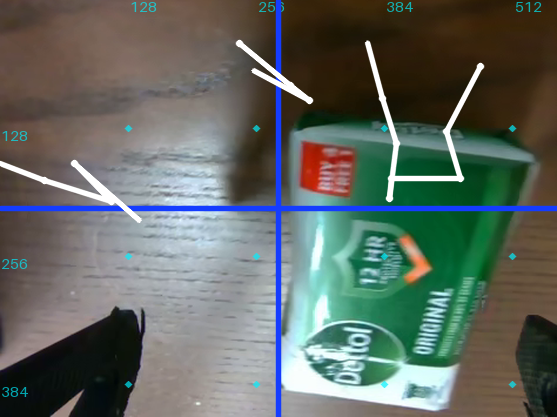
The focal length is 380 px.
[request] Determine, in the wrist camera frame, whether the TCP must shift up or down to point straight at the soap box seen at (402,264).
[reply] up
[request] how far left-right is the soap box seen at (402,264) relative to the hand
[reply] right by 18 mm
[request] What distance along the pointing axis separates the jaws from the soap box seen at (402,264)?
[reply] 6 mm
